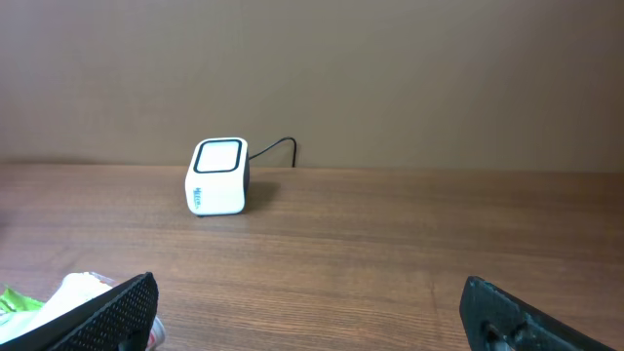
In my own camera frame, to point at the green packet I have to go down.
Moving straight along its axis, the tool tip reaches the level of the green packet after 160 mm.
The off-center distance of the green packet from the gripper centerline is 296 mm left.
